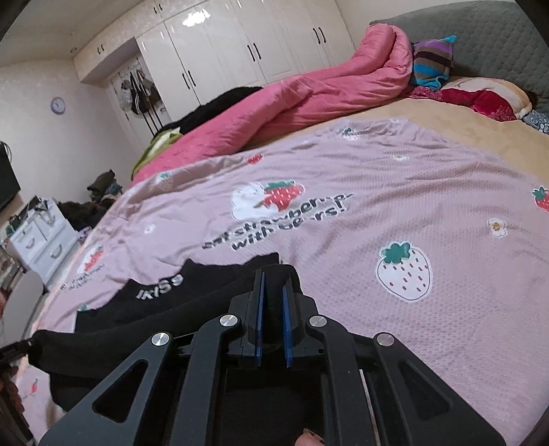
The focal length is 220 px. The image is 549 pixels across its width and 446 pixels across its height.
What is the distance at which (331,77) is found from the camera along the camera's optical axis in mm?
880

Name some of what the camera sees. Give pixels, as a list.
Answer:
- black garment (159, 310)
- striped pillow (433, 59)

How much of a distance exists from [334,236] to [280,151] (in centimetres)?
41.1

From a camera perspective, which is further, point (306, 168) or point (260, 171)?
point (260, 171)

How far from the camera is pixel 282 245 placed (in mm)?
295

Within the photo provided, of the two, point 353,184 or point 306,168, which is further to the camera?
point 306,168

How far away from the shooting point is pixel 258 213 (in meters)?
0.385

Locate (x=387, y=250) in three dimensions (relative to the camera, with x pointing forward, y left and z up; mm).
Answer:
(225, -128, -31)

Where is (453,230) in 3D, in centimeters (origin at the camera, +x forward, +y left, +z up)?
(19.8, -21.3, -0.9)

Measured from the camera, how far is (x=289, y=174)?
46.7cm

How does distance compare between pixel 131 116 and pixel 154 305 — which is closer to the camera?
pixel 154 305

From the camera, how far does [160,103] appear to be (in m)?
2.454

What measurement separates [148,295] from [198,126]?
855 millimetres

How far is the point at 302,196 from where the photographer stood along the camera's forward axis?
37.4cm

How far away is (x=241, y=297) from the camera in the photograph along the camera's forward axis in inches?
3.86

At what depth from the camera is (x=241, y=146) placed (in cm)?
76.1

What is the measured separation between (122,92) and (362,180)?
3.559m

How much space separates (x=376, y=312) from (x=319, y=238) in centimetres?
12.7
